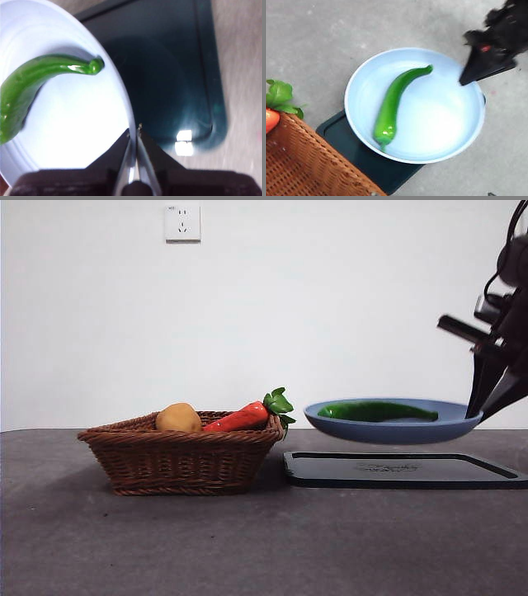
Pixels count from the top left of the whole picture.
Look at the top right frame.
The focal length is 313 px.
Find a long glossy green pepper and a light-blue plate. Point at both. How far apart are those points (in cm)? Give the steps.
Long glossy green pepper: pixel (394, 105), depth ≈ 49.2 cm
Light-blue plate: pixel (445, 123), depth ≈ 52.3 cm
Gap in the image plane ≈ 8.5 cm
Depth gap = 52.3 − 49.2 = 3.1 cm
Straight-line distance = √(gap in the image plane² + depth gap²) = √(8.5² + 3.1²) = 9.0 cm
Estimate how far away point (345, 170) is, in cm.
39.9
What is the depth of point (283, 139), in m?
0.455
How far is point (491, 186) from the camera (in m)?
0.476
